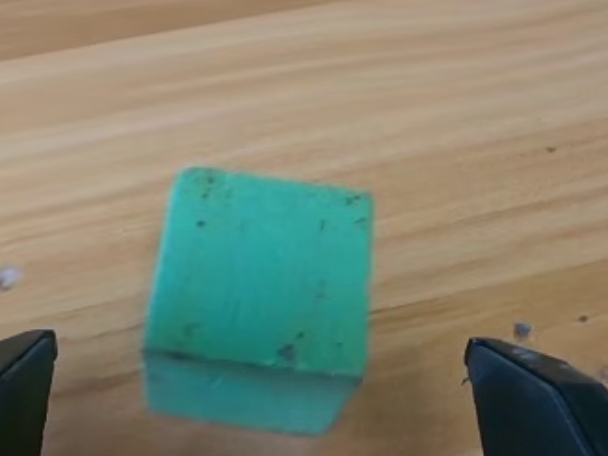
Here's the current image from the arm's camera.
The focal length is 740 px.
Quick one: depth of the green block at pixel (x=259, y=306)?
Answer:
12.5 cm
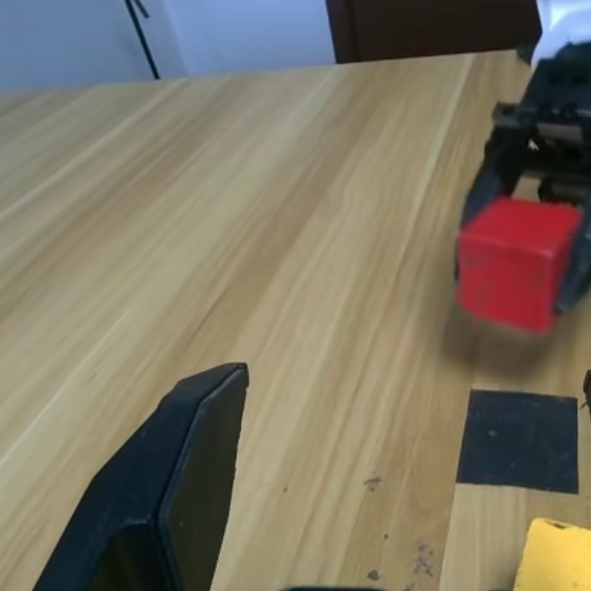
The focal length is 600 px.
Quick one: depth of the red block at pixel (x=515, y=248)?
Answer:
23.4 cm
